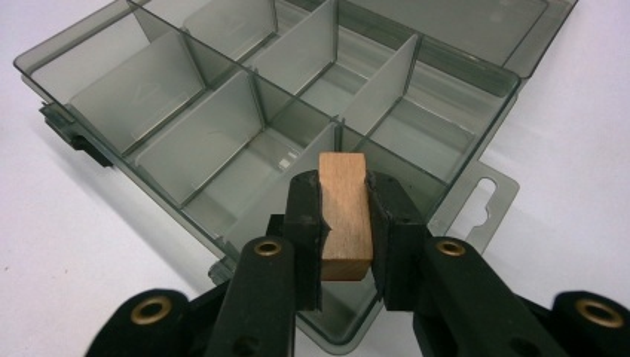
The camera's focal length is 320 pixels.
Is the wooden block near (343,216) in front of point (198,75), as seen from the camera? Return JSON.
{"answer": true}

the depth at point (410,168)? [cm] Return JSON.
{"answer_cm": 11.6}

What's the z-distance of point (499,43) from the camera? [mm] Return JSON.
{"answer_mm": 200}

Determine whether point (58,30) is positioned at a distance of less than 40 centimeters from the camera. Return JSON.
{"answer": true}

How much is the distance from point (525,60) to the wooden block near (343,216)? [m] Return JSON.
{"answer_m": 0.180}

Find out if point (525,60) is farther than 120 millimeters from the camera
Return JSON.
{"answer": true}

